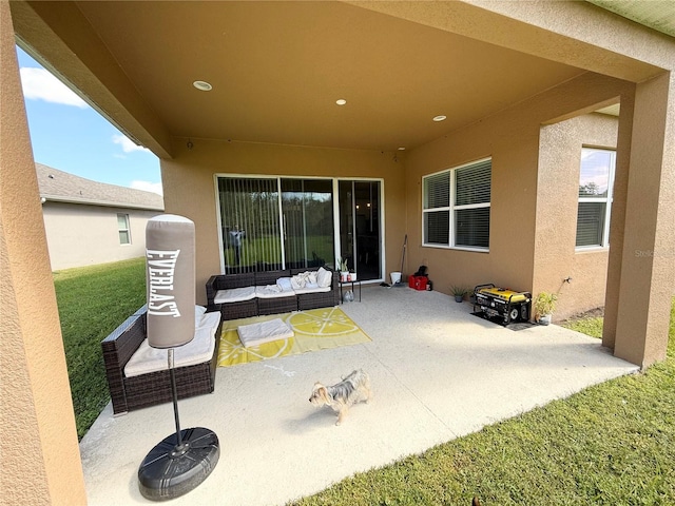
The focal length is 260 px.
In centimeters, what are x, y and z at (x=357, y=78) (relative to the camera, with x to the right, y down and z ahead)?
(22, -197, 293)

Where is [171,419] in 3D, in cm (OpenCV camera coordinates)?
(-135, 135, 211)

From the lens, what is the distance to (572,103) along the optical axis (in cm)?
310

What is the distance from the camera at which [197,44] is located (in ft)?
7.56

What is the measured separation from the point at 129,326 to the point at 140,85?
2.63 meters

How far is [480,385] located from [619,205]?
250cm

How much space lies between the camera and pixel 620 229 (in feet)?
9.27

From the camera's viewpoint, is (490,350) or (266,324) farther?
(266,324)

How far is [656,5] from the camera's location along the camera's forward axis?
185 centimetres

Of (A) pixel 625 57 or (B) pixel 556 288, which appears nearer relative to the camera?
(A) pixel 625 57

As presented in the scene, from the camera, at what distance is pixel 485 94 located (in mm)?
3434

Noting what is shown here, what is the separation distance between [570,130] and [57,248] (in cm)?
1483

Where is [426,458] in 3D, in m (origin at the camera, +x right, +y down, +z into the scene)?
(0.57, 1.31, 1.66)

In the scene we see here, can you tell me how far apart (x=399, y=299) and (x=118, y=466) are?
4364 millimetres

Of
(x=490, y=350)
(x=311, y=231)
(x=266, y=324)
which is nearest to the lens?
(x=490, y=350)

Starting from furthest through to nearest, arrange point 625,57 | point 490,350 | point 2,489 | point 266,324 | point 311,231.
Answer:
point 311,231, point 266,324, point 490,350, point 625,57, point 2,489

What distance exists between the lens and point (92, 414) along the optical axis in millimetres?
2178

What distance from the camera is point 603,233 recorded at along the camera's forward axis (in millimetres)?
4211

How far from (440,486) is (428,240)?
5005mm

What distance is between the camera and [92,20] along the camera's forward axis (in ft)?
6.45

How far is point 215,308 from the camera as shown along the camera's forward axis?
4.19 meters

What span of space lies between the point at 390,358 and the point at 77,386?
3197mm

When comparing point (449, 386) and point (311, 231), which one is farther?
point (311, 231)
